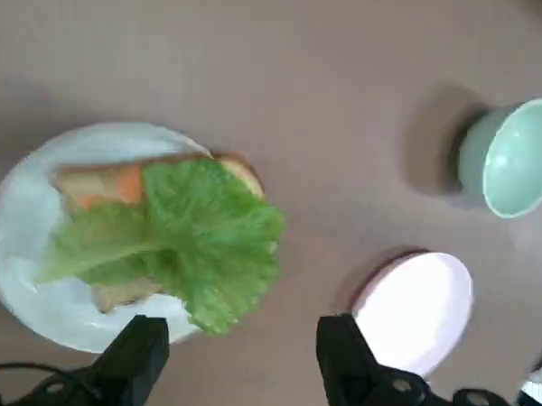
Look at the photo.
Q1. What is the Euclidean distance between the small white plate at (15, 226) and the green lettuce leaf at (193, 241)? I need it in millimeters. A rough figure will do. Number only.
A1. 119

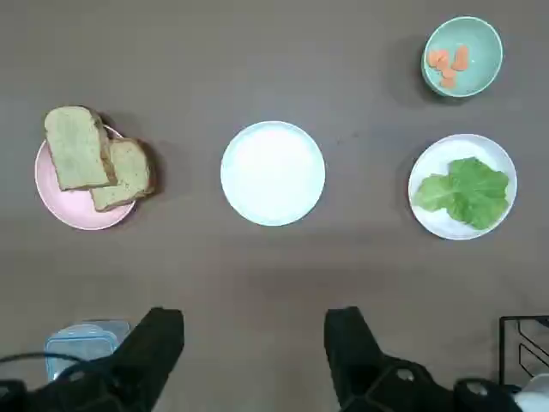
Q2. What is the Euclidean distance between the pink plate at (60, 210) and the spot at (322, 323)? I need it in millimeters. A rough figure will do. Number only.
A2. 540

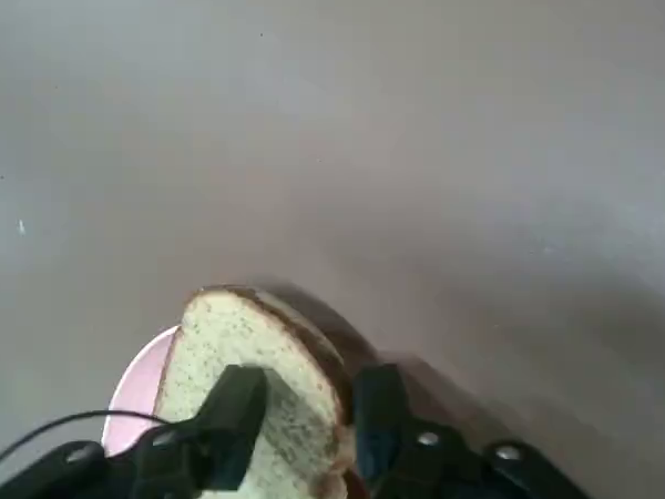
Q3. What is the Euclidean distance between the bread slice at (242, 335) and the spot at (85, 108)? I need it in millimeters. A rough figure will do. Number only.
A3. 276

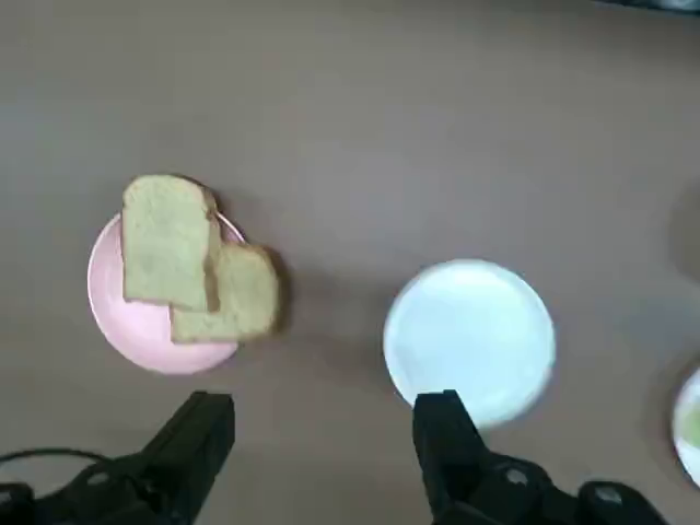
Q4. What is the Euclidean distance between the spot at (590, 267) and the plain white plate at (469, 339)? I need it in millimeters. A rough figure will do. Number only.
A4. 157

